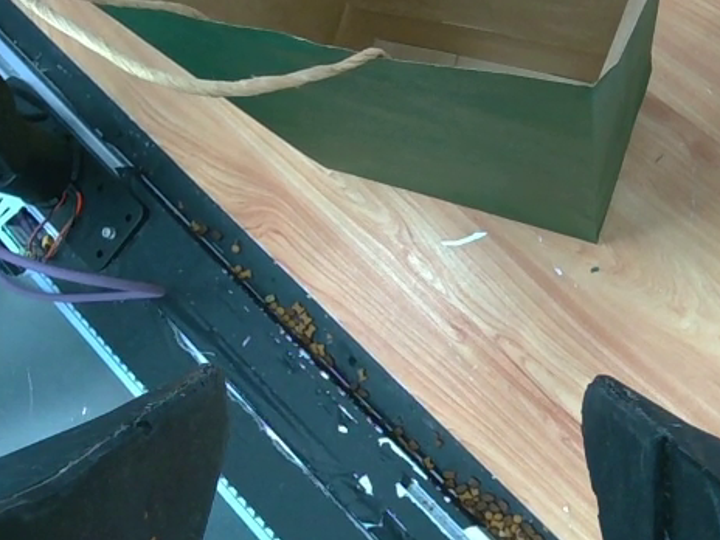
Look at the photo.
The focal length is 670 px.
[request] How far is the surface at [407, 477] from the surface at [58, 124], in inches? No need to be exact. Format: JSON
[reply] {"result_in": 17}
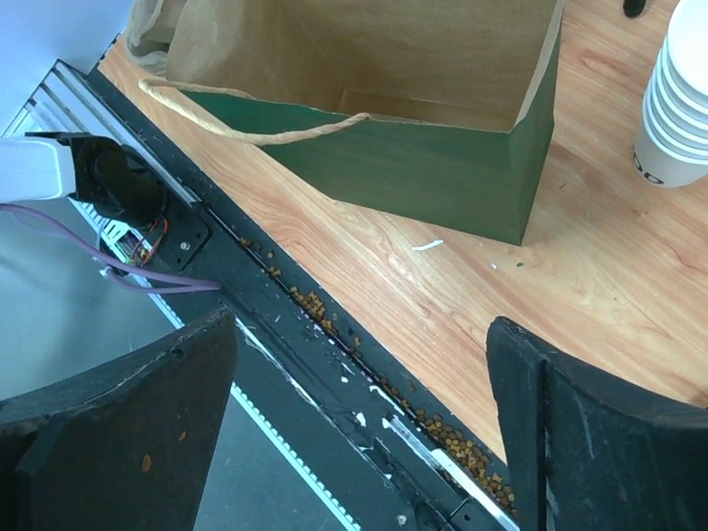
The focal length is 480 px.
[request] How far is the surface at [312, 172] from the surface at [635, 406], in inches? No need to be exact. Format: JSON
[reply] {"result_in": 15}
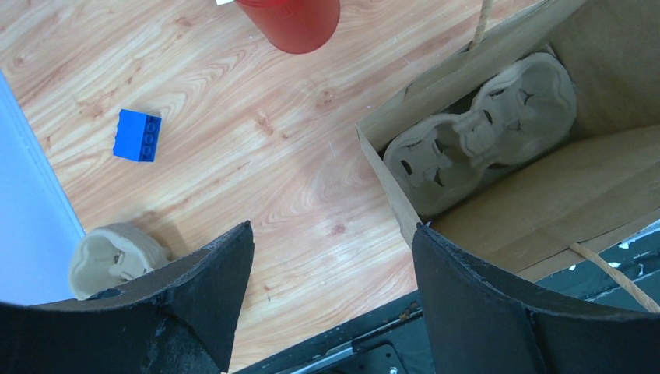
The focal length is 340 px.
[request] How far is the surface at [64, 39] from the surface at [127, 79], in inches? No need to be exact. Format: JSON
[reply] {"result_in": 5}
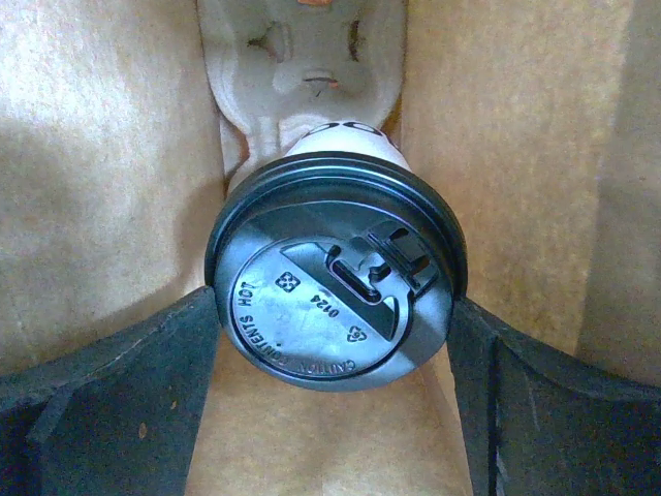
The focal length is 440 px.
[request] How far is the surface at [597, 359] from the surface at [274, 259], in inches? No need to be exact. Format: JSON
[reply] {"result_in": 3}
